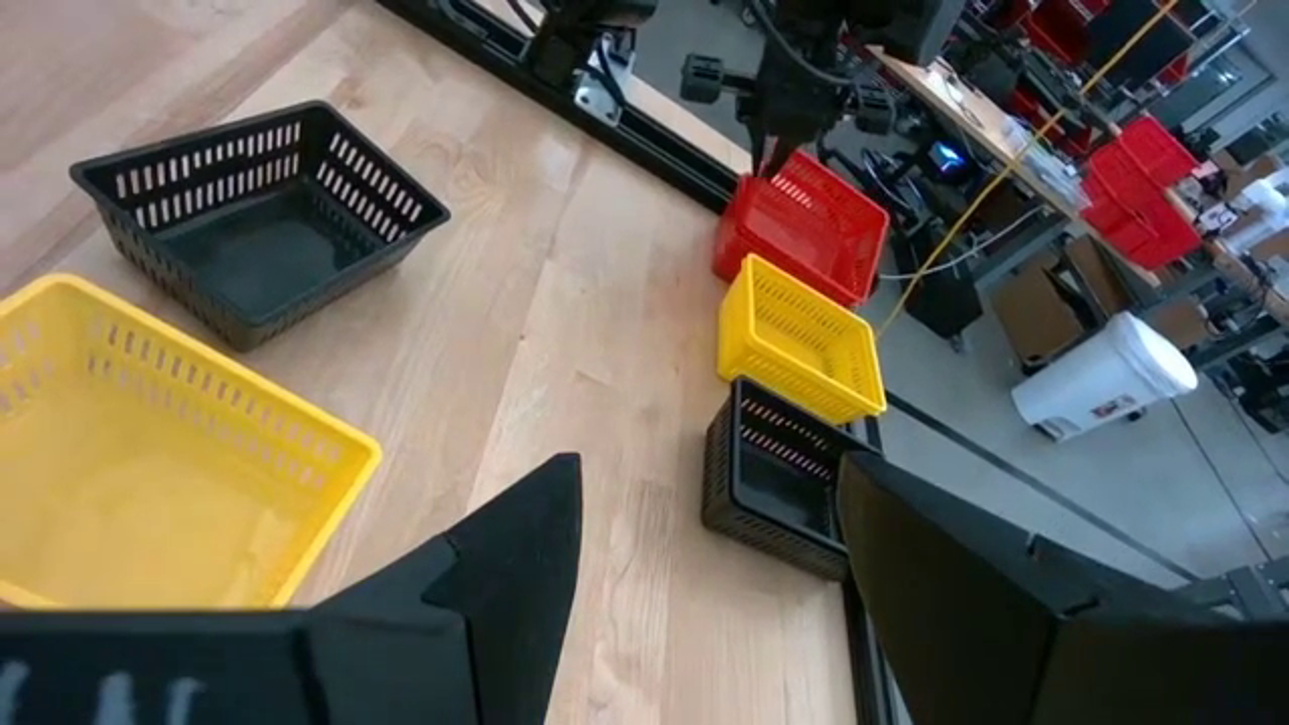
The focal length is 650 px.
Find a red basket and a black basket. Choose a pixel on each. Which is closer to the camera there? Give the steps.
Red basket: at (798, 220), depth ≈ 72.4 cm
Black basket: at (262, 210), depth ≈ 39.9 cm
Depths: 39.9 < 72.4
Answer: black basket
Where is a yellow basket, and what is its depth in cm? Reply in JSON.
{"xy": [186, 476], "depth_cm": 29.7}
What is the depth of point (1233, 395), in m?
5.227
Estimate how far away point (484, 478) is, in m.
0.384
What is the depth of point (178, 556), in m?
0.279
